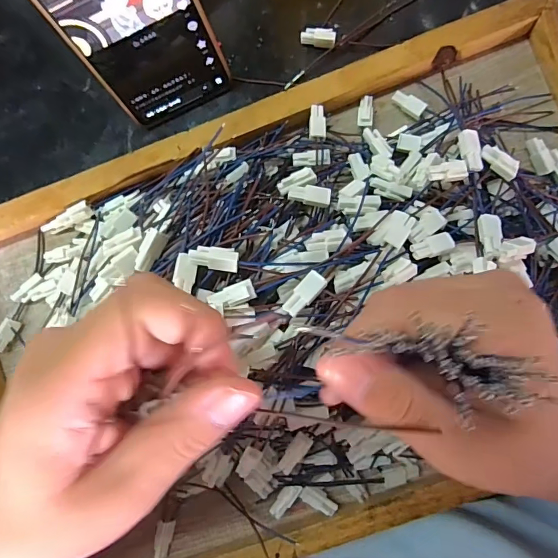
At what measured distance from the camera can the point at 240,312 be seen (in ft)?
0.724

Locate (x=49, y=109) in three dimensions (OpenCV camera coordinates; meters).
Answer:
(-0.183, -0.136, 0.356)

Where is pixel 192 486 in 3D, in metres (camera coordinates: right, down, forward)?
(-0.061, 0.147, 0.296)

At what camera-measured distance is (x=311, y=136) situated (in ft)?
0.951

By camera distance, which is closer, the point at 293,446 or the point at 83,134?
the point at 293,446

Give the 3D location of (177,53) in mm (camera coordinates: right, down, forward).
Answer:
(-78, -175, 341)

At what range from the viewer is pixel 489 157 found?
0.256 metres

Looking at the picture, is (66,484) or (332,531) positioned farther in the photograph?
(332,531)

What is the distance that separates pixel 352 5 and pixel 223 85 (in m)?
0.116

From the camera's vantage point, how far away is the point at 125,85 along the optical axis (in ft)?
1.099

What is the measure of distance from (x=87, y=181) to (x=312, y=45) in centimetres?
19.5

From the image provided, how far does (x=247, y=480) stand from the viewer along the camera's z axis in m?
0.270

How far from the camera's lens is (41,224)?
32.8 centimetres

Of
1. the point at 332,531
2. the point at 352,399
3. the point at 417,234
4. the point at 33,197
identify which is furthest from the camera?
the point at 33,197

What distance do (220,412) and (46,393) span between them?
0.169ft

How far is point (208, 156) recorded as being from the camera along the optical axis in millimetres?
298

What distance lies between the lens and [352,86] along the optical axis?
295 mm

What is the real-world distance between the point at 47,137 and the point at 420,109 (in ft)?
0.948

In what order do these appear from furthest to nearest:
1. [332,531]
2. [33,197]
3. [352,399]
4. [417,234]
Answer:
[33,197] → [332,531] → [417,234] → [352,399]

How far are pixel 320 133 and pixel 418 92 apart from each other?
84 millimetres

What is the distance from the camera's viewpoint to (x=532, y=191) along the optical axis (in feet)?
0.922

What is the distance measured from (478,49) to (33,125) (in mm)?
346
